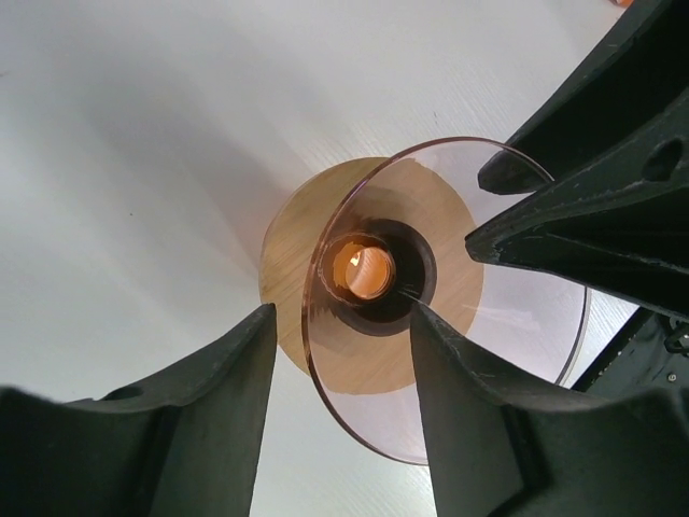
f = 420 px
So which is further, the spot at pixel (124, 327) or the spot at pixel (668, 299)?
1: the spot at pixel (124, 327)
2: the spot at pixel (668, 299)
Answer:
1
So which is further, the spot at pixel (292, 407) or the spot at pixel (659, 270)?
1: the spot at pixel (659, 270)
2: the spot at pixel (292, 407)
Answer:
2
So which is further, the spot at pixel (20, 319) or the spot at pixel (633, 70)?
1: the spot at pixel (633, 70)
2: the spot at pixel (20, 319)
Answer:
2
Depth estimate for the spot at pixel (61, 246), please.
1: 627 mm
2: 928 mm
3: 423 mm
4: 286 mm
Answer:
4
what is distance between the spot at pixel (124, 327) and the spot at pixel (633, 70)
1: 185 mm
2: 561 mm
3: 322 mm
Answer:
3
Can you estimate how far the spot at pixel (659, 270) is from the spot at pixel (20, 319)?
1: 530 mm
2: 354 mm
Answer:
2
